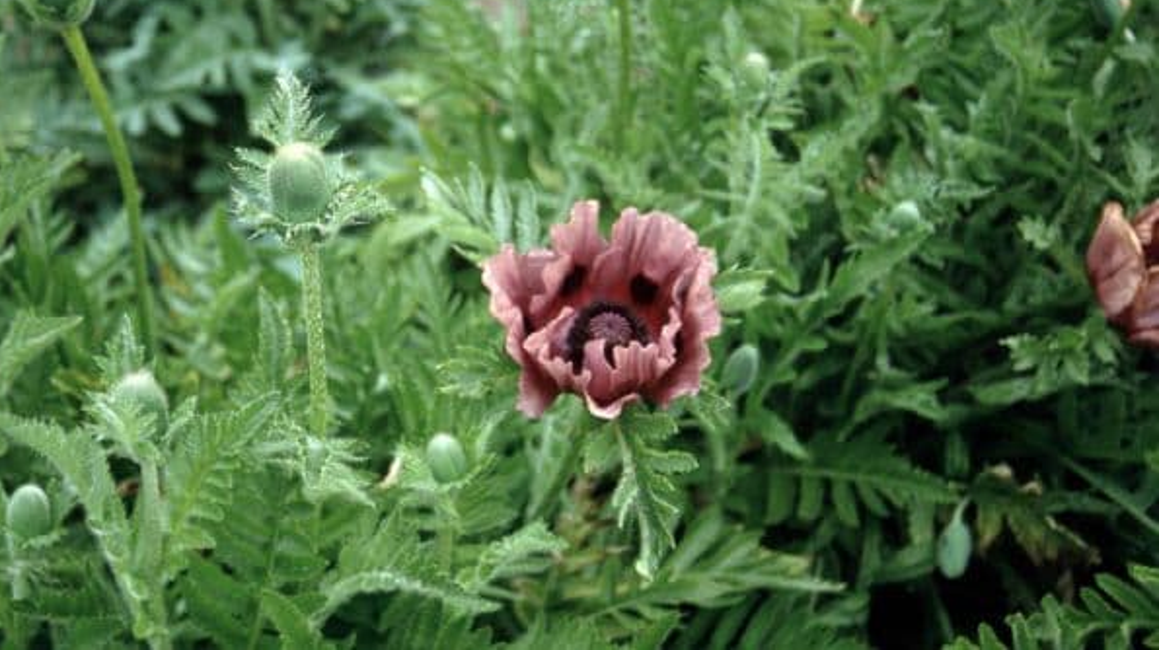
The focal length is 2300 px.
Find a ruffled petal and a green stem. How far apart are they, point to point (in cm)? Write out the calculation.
Ruffled petal: at (1115, 261), depth: about 116.9 cm
Green stem: at (123, 178), depth: about 122.5 cm
Offset in the image plane: about 51.4 cm
Depth offset = 122.5 - 116.9 = 5.6 cm
Total distance = sqrt(offset in the image plane^2 + depth offset^2) = sqrt(51.4^2 + 5.6^2) = 51.7 cm
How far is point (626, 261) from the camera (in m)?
1.090
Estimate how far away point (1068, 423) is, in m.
1.273
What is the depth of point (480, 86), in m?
1.533
